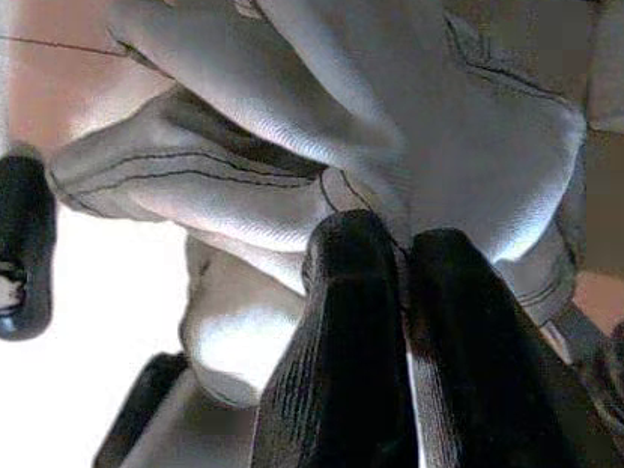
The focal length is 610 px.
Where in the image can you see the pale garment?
[346, 145]

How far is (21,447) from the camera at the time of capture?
693mm

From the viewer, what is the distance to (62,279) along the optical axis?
2.186 ft

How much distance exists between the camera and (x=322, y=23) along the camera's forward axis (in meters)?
0.132

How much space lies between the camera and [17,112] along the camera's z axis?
25.16 inches

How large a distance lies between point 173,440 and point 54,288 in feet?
1.642

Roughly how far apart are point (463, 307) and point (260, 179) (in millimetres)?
69

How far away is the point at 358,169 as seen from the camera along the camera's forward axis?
0.385 feet

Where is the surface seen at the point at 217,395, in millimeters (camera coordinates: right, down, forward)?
(-33, 56, 217)

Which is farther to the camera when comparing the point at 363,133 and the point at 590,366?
the point at 590,366

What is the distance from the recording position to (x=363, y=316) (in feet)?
0.229

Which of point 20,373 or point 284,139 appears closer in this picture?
point 284,139

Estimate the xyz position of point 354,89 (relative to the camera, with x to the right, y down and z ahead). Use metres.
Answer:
(0.009, -0.030, 0.127)

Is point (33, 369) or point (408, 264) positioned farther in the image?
point (33, 369)

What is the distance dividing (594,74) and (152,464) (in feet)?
1.957

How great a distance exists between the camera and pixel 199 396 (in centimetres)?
23.7

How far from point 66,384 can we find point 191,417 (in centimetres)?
51.3

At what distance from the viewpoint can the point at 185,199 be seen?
14.5cm
